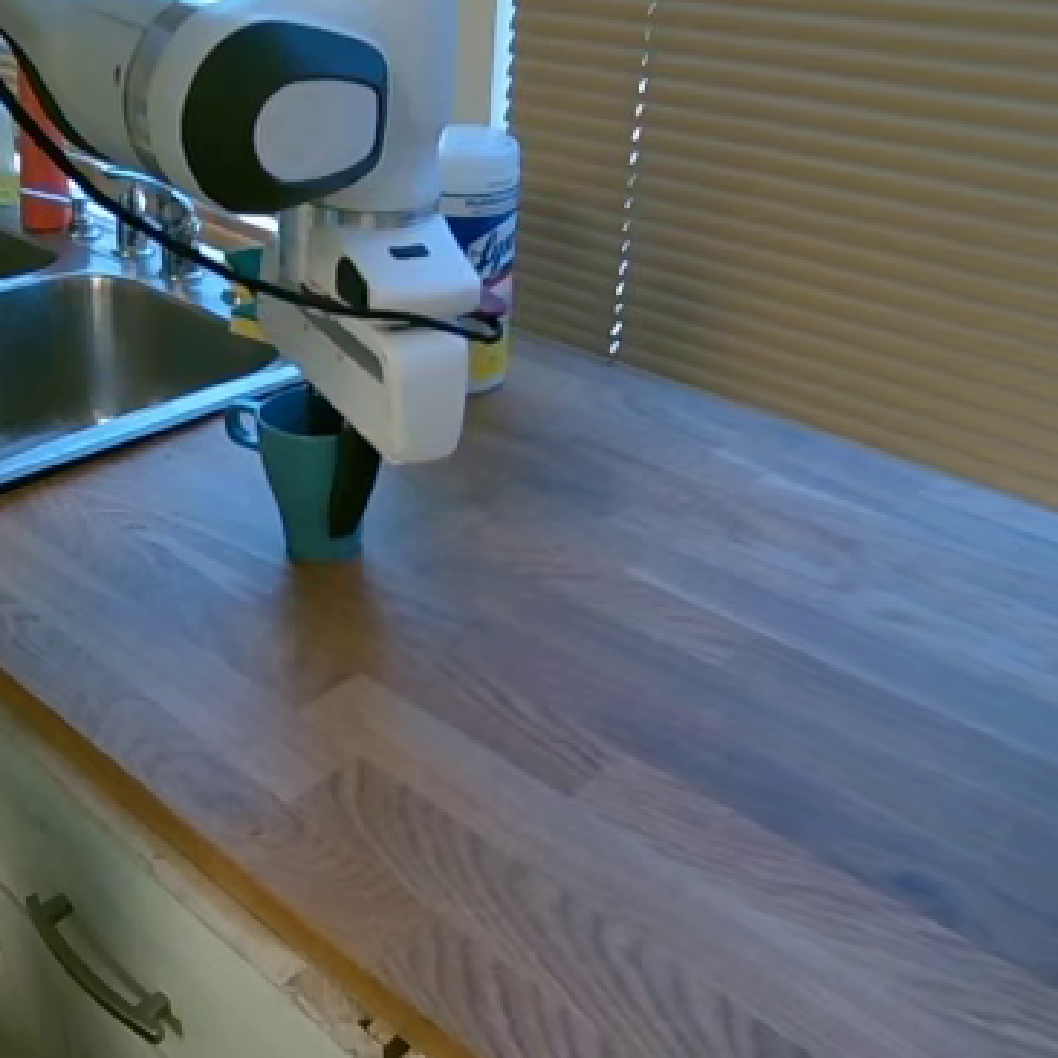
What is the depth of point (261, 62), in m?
0.483
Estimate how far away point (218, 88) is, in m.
0.482
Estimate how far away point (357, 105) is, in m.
0.516
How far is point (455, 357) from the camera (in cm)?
58.9
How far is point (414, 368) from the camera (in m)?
0.579
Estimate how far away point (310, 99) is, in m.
0.500
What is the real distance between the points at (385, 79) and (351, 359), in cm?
15.5
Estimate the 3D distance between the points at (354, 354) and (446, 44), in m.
0.164
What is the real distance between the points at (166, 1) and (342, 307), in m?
0.168
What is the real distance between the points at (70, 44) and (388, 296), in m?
0.191
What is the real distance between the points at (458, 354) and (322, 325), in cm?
10.8
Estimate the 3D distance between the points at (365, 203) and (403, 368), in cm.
8.6
